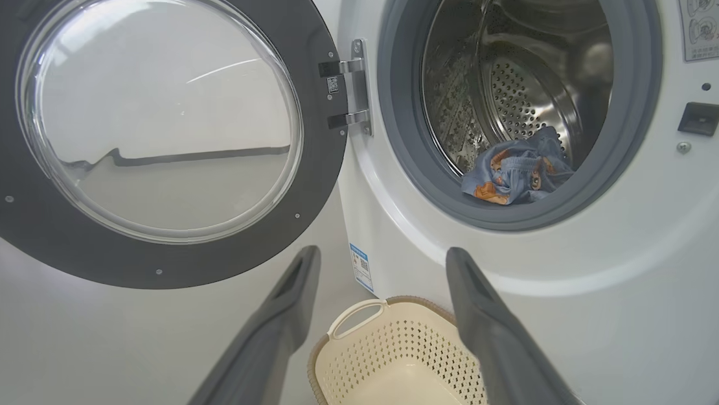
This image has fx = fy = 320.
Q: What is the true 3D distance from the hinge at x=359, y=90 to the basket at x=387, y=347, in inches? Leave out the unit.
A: 17.6
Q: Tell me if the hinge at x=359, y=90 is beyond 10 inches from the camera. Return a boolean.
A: true
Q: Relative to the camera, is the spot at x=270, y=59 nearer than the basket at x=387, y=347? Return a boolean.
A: true
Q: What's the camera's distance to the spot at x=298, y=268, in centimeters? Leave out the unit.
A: 9.4
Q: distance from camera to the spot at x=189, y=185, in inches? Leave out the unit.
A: 17.7
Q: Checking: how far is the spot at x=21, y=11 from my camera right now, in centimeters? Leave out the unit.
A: 33.6
